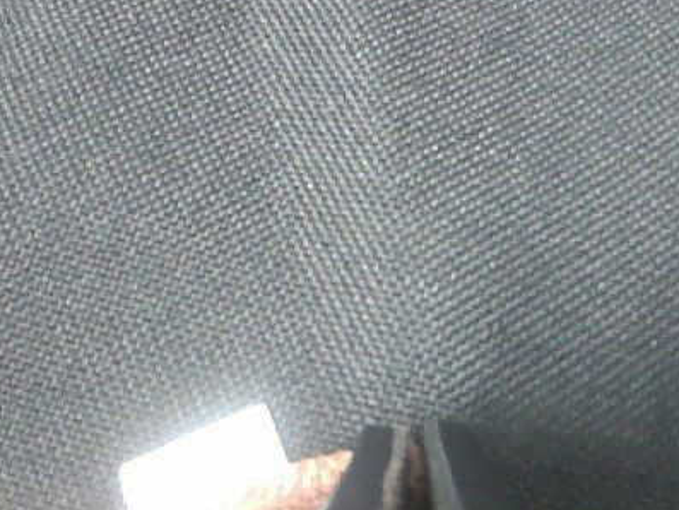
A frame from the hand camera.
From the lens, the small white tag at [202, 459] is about 129mm away.
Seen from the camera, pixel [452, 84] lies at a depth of 136mm.
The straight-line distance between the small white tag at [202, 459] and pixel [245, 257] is 31mm.
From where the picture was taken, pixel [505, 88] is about 136mm away.
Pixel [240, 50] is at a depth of 146mm.
